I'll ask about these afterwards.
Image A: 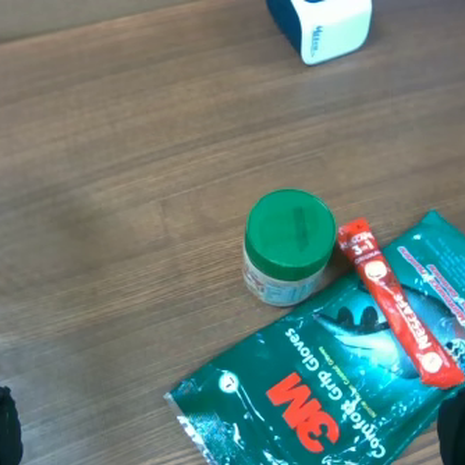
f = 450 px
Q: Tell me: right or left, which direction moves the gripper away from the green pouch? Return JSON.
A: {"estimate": "left"}
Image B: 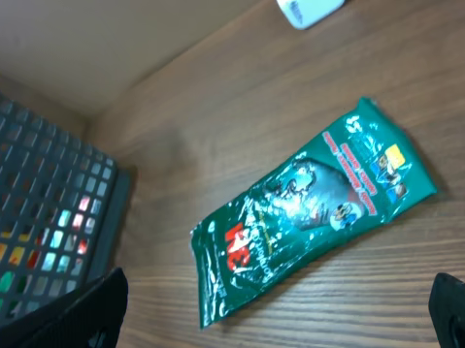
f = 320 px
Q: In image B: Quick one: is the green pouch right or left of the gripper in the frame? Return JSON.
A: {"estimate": "right"}
